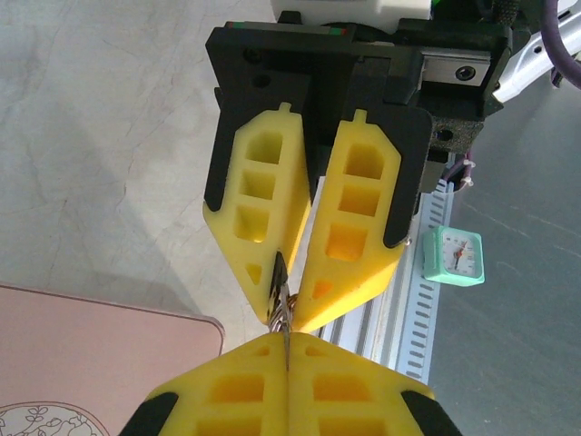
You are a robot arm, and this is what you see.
**Give me the depth of point <564, 311>. I need it in mm. Digits only.**
466

**From where the camera sits, does point <429, 278> lie nearer than point <80, 347>?**
nope

**What is the range offset of point <513, 64> behind point <163, 421> in mm? Digits only.**
241

**Distance of point <360, 110> from the lens in mm? Digits only.**
104

**I'd like the distance from the camera to point <527, 163>. I need it in mm. Digits only.**
525

**distance from point <527, 163> to point <429, 278> in mm? Digits only.**
268

